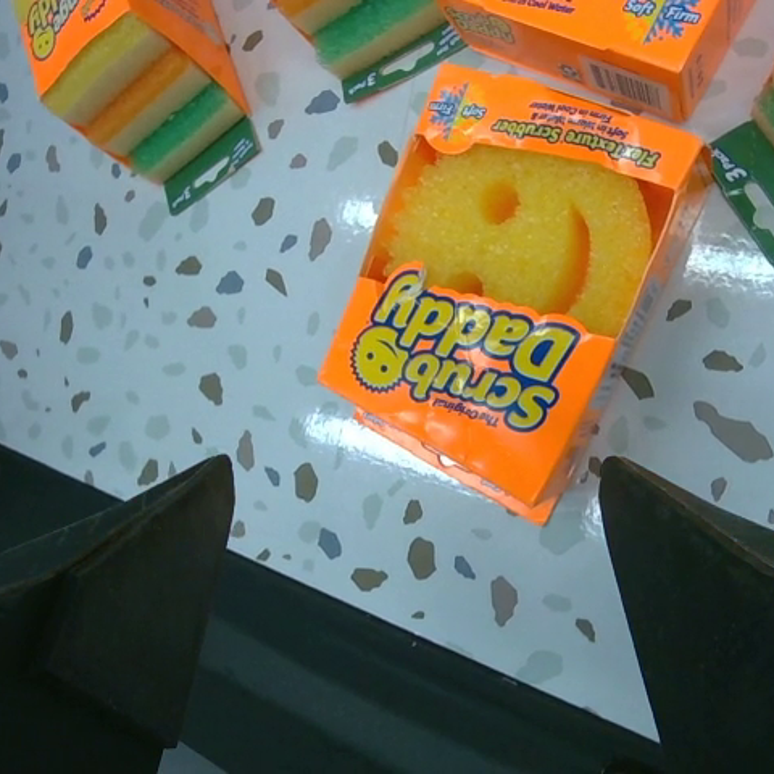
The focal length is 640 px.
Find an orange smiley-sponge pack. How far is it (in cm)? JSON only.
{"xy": [542, 208], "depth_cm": 22.1}
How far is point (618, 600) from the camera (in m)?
0.248
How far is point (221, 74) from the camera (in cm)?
31.3
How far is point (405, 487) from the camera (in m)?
0.289
